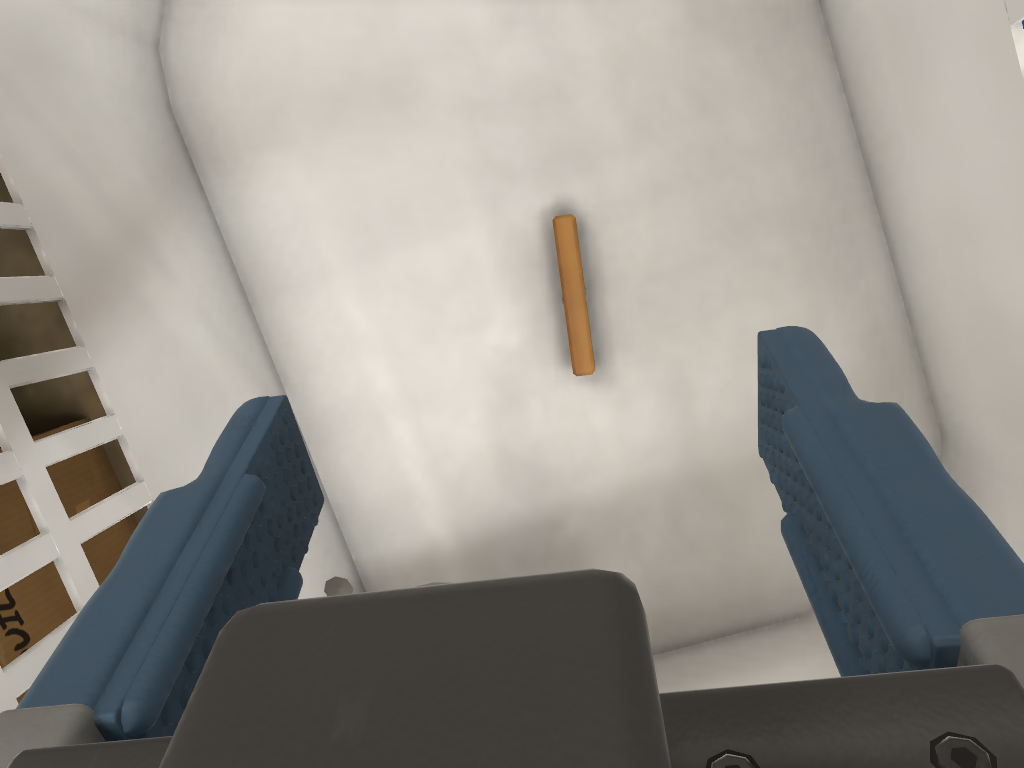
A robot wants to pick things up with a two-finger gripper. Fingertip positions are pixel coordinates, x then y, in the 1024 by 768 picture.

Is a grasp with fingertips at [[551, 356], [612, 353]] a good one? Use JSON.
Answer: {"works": true}

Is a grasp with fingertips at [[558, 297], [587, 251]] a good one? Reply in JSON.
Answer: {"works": false, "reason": "too_narrow"}

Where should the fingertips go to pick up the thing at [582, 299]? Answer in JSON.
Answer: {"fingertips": [[538, 298], [610, 288]]}

